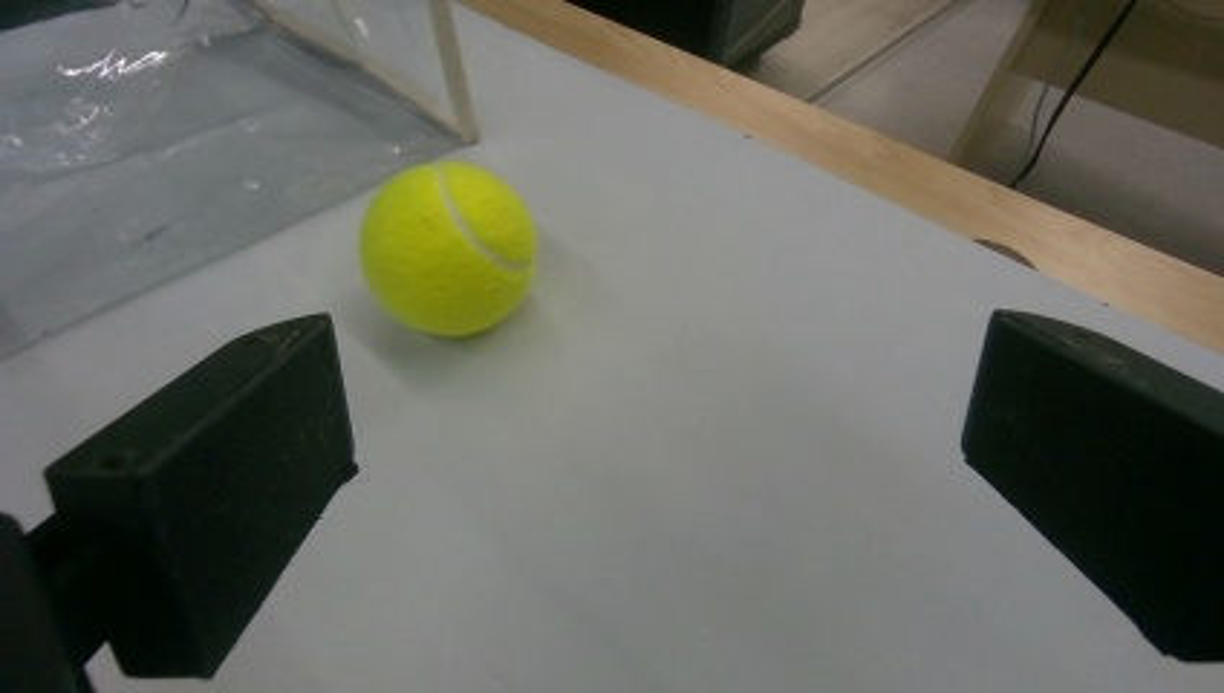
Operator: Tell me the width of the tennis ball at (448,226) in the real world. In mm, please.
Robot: 62 mm
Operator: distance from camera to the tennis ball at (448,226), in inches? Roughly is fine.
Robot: 9 in
